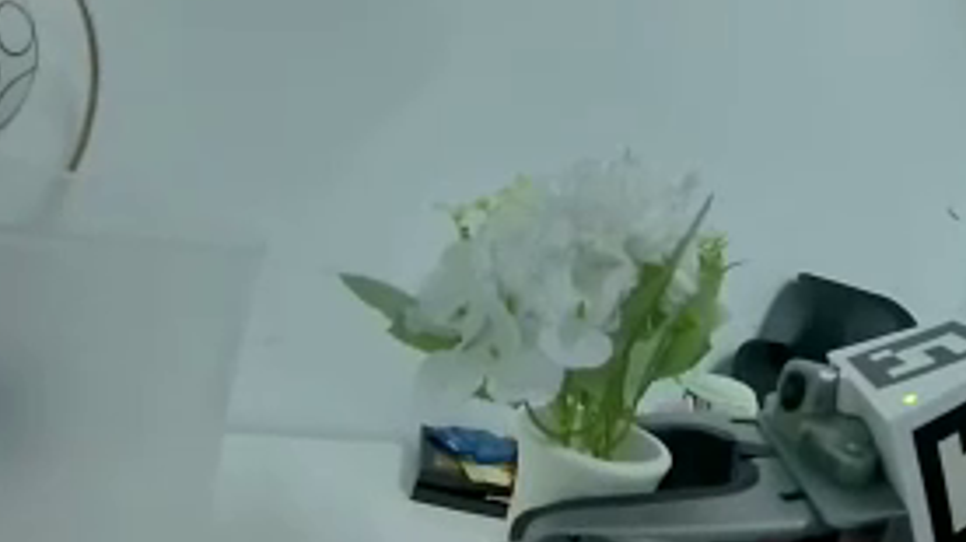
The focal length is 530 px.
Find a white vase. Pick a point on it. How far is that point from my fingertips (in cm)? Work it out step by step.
Where the fingertips would meet: pixel (598, 518), depth: about 11.0 cm
White vase: pixel (554, 473), depth: about 17.1 cm
Forward = object depth - fingertip depth = 17.1 - 11.0 = 6.1 cm
Right of the fingertips: about -1.0 cm
Down from the fingertips: about 1.3 cm
Total distance = sqrt(forward^2 + right^2 + down^2) = sqrt(6.1^2 + (-1.0)^2 + 1.3^2) = 6.3 cm
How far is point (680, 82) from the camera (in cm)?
69.0
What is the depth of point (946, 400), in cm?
14.5
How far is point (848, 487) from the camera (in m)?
0.163
